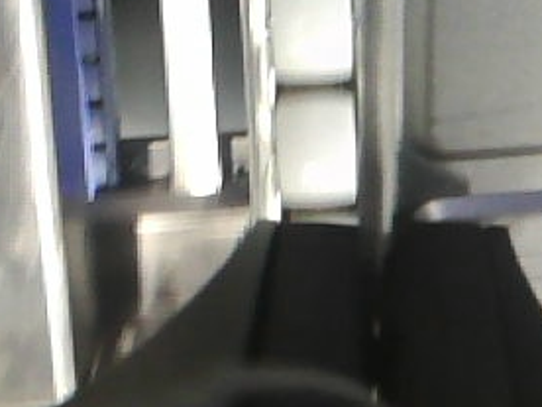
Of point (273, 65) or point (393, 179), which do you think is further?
point (273, 65)

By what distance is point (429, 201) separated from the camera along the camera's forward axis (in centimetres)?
11.9

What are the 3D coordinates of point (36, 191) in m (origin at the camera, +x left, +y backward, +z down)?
(0.059, -0.254, -0.003)

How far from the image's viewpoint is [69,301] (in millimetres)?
266

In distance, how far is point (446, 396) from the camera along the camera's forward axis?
80 millimetres

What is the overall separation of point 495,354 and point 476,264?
17 millimetres

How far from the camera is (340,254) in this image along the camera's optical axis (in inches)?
4.13

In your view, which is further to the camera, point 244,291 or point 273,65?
point 273,65

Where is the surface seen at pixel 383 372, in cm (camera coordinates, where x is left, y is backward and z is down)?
(-1.0, -8.8, 1.5)

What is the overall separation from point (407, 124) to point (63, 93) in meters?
0.169

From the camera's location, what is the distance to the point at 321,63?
0.264 m

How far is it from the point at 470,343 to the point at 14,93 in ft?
0.605

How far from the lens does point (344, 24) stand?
0.857 ft

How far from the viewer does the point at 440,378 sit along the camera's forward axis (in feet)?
0.271

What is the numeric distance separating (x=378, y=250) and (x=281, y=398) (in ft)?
0.100

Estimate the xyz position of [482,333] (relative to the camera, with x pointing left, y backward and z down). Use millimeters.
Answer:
(-19, -89, 12)

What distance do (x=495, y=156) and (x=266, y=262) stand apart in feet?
0.122

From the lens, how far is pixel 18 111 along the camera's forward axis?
249 mm

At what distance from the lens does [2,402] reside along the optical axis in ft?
0.887

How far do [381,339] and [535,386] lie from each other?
0.016 metres
